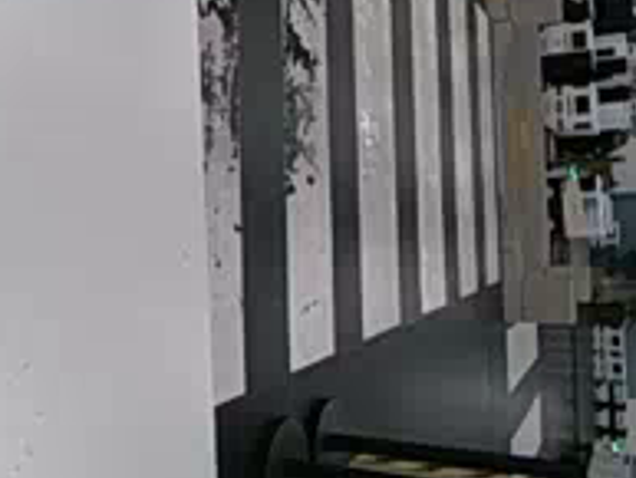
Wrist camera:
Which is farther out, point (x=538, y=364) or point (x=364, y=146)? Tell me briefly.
Point (x=538, y=364).
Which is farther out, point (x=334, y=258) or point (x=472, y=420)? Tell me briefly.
Point (x=472, y=420).
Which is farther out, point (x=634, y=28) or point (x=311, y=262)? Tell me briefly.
Point (x=634, y=28).
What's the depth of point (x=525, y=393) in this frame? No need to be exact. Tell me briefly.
Depth: 747 cm.
